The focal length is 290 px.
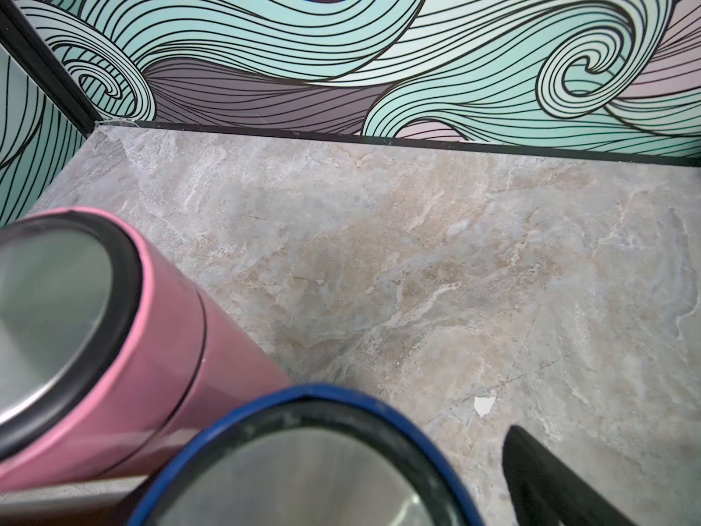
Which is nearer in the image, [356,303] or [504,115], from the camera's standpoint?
[356,303]

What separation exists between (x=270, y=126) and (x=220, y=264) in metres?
0.250

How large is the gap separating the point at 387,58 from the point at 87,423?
0.433 meters

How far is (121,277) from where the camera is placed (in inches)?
2.83

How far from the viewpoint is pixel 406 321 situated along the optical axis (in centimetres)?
29.5

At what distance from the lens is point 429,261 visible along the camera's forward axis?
1.075ft

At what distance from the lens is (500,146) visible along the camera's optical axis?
43.2 cm

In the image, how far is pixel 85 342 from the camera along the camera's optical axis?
2.52 inches

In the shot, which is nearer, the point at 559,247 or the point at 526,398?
the point at 526,398

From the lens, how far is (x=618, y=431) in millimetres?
237

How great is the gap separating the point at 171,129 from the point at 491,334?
537 millimetres

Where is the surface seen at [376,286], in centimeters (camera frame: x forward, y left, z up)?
(31.6, -2.8, -2.4)

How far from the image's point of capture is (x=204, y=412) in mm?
98

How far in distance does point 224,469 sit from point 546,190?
1.424 feet

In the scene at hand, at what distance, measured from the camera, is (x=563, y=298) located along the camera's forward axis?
0.978ft

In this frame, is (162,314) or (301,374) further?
(301,374)

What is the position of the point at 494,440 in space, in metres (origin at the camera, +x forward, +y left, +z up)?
(0.239, -0.121, -0.139)

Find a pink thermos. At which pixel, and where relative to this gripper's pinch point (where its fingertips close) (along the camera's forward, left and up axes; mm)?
[163,355], offset (-19, 50, 30)
